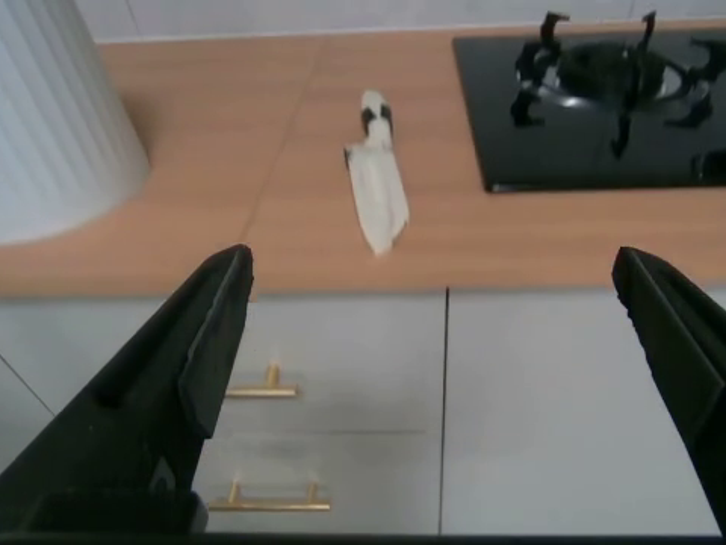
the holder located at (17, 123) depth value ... 35.4 centimeters
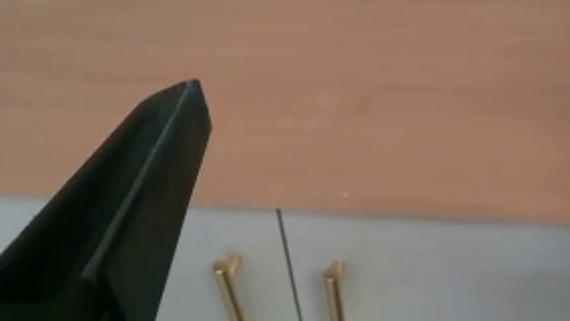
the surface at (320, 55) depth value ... 53.4 centimeters
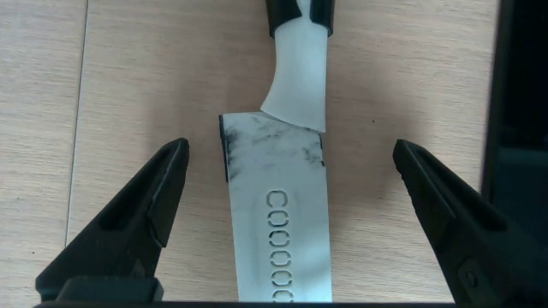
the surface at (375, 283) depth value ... 14.1 centimeters
